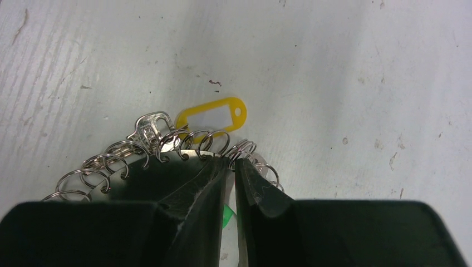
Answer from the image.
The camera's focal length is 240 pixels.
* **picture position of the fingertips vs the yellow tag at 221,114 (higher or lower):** lower
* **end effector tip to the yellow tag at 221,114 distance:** 1.3 inches
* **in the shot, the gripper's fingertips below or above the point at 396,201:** above
